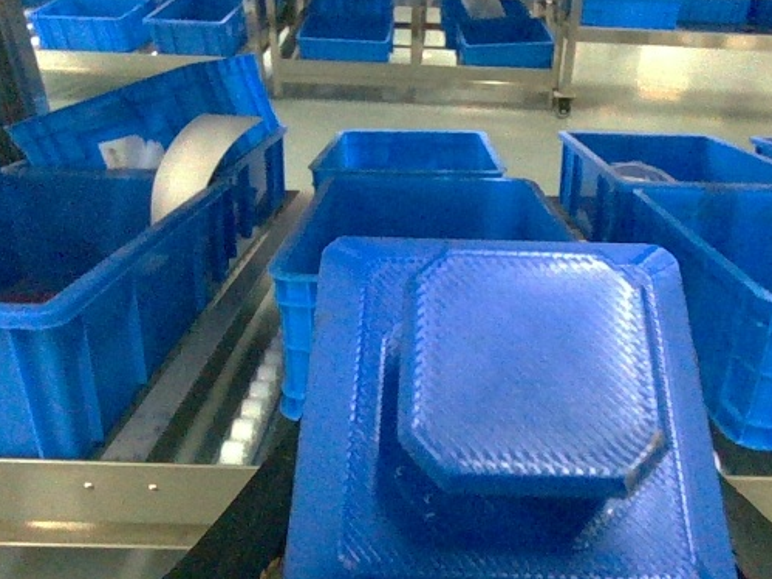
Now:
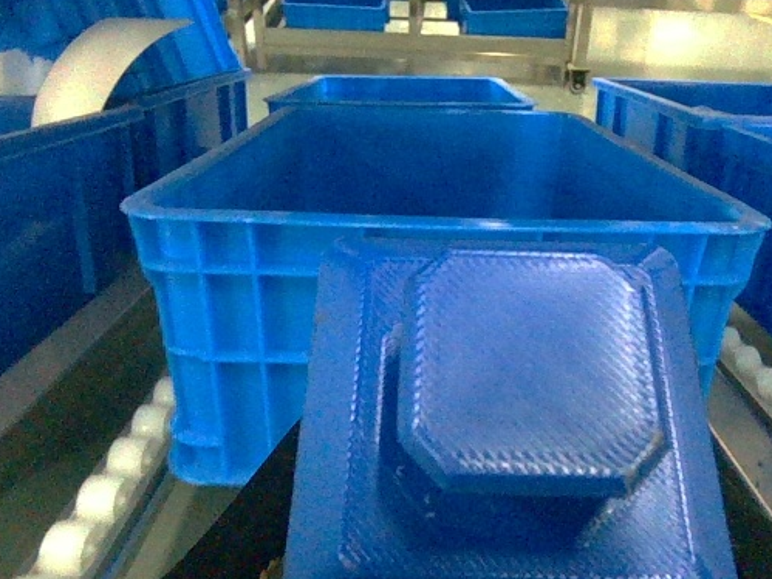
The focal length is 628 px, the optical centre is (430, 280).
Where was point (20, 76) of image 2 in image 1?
[137, 154]
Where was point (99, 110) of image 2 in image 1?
[204, 188]
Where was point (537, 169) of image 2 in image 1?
[505, 220]
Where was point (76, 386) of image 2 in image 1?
[212, 371]
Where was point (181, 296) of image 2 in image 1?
[296, 318]
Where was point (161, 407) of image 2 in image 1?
[265, 384]
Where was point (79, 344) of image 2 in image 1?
[209, 345]
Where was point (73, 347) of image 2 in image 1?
[206, 347]
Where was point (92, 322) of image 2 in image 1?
[211, 331]
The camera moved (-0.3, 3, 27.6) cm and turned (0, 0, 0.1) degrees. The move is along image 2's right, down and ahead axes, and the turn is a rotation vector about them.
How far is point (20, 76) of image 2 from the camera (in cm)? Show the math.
In image 1: (137, 154)
Lens distortion: small
With the camera's turn undone = (137, 154) rotated by (0, 0, -0.1) degrees = (137, 155)
Disparity in x = 137 - 20 = 117 px
Pixels from centre = 137 - 430 = -293 px
Depth = (focal length × move right - pixels from centre × move ahead) / disparity = (628 × (-0.3) - (-293) × 27.6) / 117 = (-188.4 - (-8086.8)) / 117 = 7898.4 / 117 = 67.5 cm
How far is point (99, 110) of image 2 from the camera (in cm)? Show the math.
In image 1: (204, 188)
Lens distortion: small
With the camera's turn undone = (204, 188) rotated by (0, 0, -0.1) degrees = (204, 188)
Disparity in x = 204 - 99 = 105 px
Pixels from centre = 204 - 430 = -226 px
Depth = (focal length × move right - pixels from centre × move ahead) / disparity = (628 × (-0.3) - (-226) × 27.6) / 105 = (-188.4 - (-6237.6)) / 105 = 6049.2 / 105 = 57.6 cm
